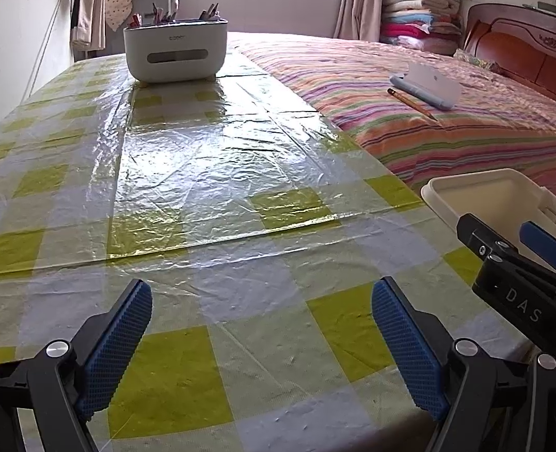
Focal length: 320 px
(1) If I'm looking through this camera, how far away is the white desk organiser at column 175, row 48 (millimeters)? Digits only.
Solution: 488
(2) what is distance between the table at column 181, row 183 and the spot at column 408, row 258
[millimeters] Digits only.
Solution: 196
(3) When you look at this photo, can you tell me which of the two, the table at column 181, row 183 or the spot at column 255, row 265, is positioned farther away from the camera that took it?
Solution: table at column 181, row 183
